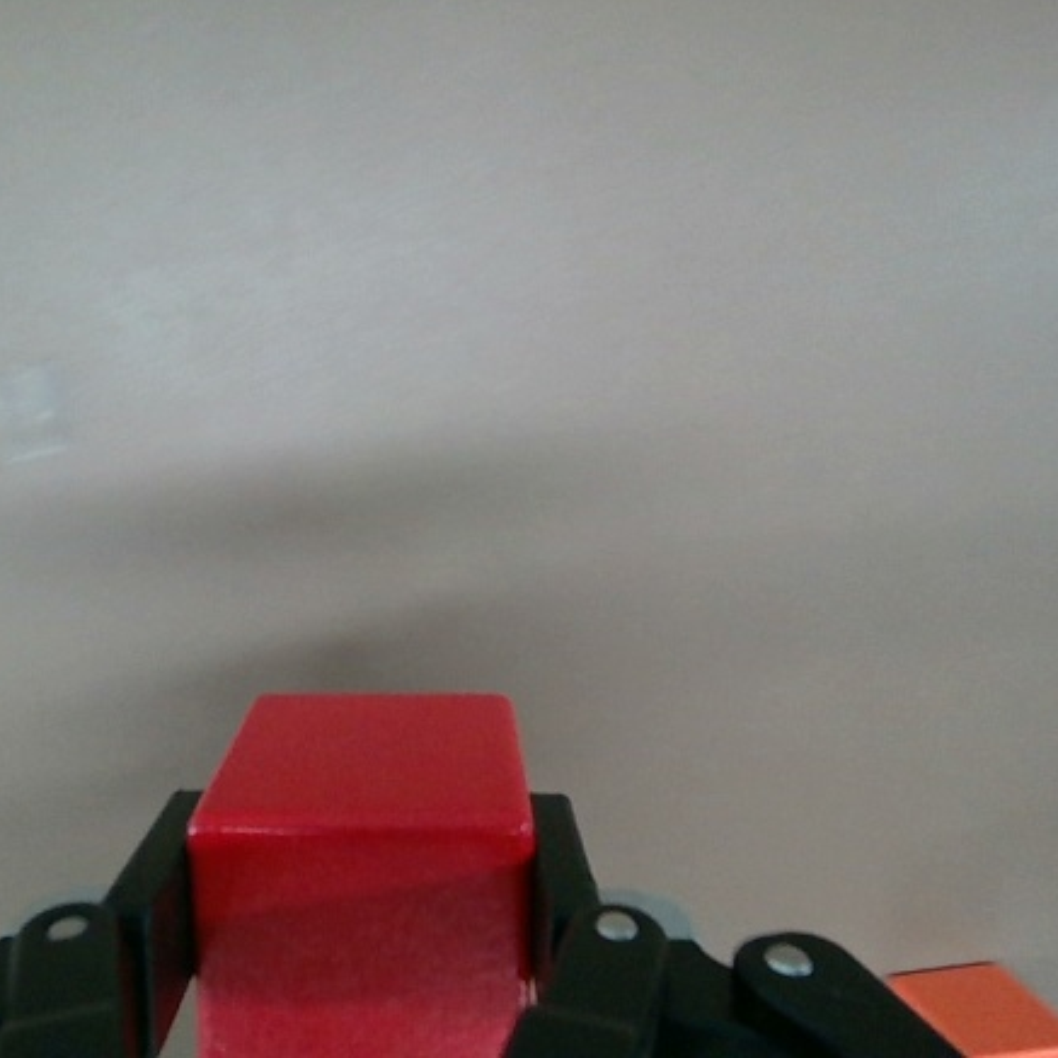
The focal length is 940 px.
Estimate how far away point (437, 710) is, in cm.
17.0
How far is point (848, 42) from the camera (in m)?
0.328
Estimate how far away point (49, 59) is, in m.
0.294
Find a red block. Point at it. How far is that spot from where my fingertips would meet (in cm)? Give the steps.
Where the fingertips would meet: at (367, 842), depth: about 16.4 cm
Red block: at (361, 821), depth: about 13.3 cm
Ahead = object depth - fingertip depth = 13.3 - 16.4 = -3.1 cm
Right of the fingertips: about 0.1 cm
Down from the fingertips: about -1.5 cm
Straight-line distance = sqrt(ahead^2 + right^2 + down^2) = sqrt((-3.1)^2 + 0.1^2 + (-1.5)^2) = 3.4 cm
